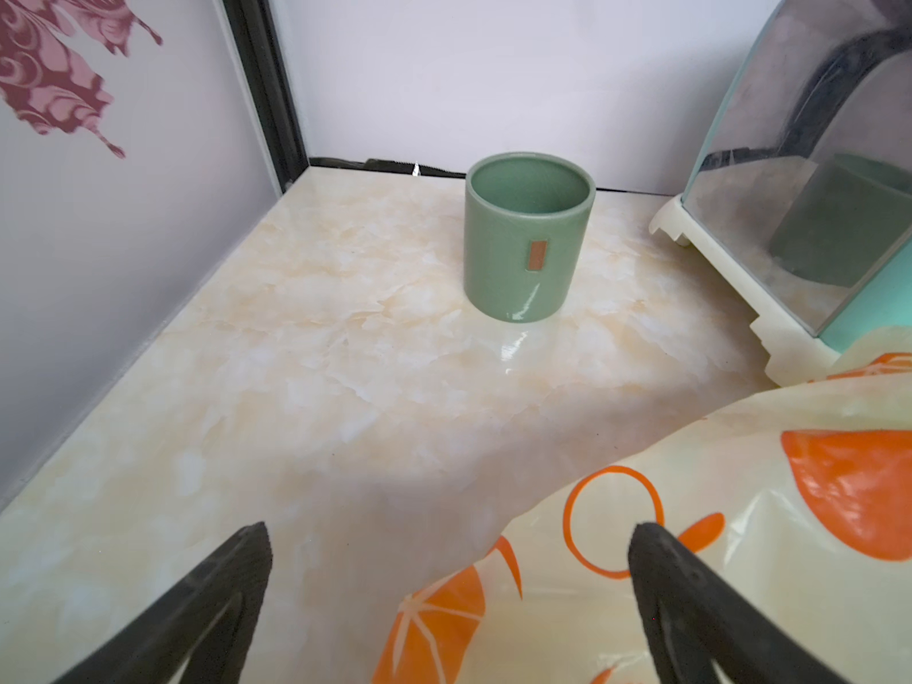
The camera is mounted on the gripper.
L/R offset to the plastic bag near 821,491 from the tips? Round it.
Right: 11 cm.
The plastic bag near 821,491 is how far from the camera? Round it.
11 cm.
